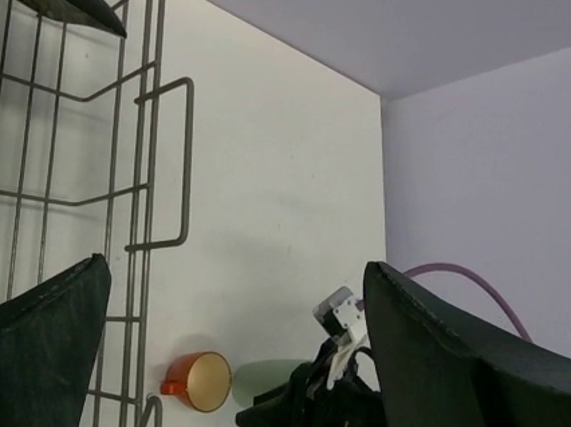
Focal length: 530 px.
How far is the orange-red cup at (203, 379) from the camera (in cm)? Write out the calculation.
Physical span: about 7.3 cm
Endpoints: (171, 364), (229, 392)
Apparent span = sqrt((229 - 171)^2 + (392 - 364)^2) = 64 px
Depth = focal length * physical span / apparent span = 530 * 7.3 / 64 = 60.5 cm
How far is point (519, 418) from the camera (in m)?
0.06
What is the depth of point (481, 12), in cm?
74.6
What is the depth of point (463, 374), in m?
0.08
